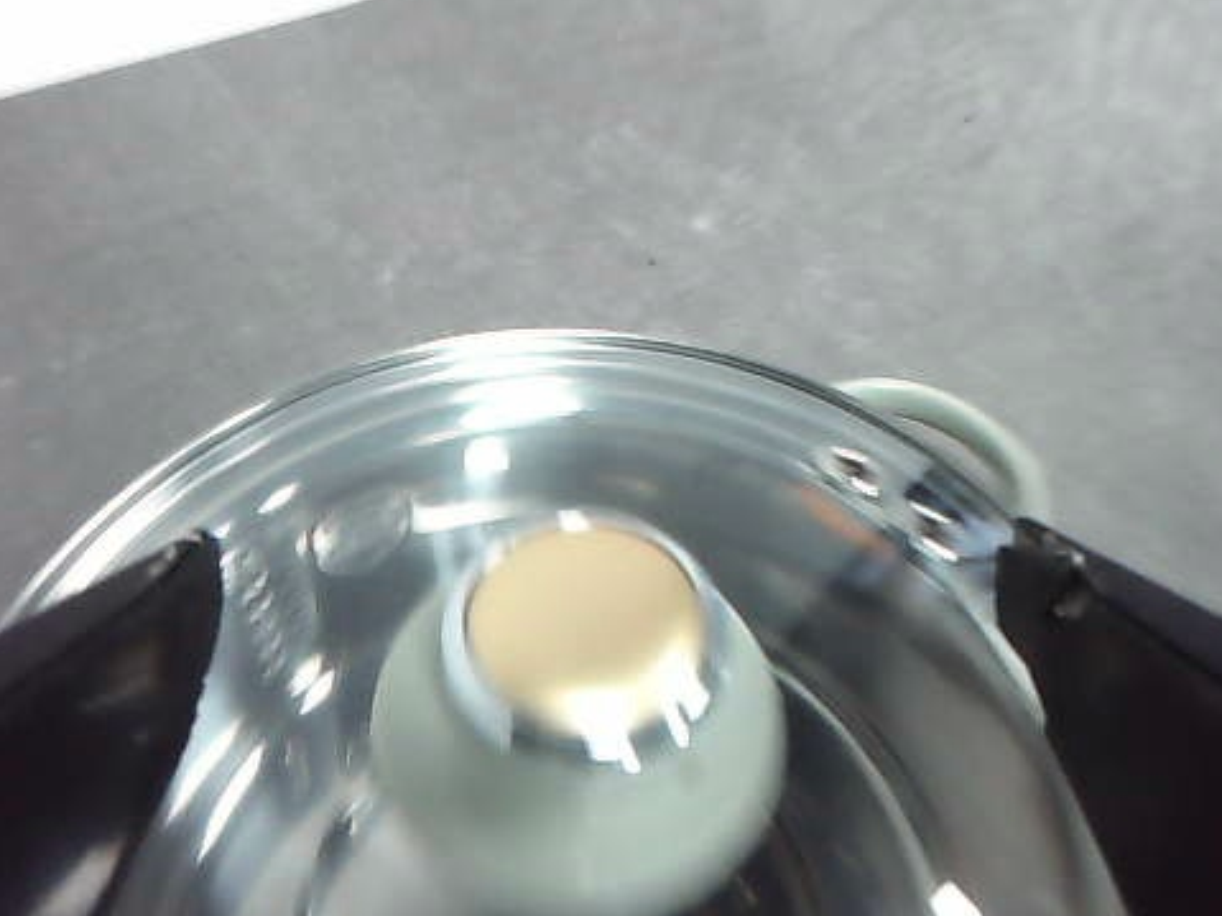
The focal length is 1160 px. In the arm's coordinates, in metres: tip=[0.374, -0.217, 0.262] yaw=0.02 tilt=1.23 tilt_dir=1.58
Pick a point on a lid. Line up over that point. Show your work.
Lid: pixel (605, 639)
Spot straight below the gripper: (595, 871)
Error right in the picture ≈ 0.000 m
Error up in the picture ≈ 0.024 m
Picture right, in the arm's axes = (cos(yaw), sin(yaw)) = (cos(0.02), sin(0.02)) = (1.000, 0.020)
Picture up, in the arm's axes = (-sin(yaw), cos(yaw)) = (-0.020, 1.000)
Move = error right × picture right + error up × picture up = 0.000 × (1.000, 0.020) + 0.024 × (-0.020, 1.000) = (0.000, 0.024) m
Target = tip + move = (0.374, -0.217) + (0.000, 0.024) = (0.374, -0.193) m
Length of the move = √(0.000² + 0.024²) = 0.024 m
Lined up already (within 0.02 m)? 0.024 ≥ 0.02, so no
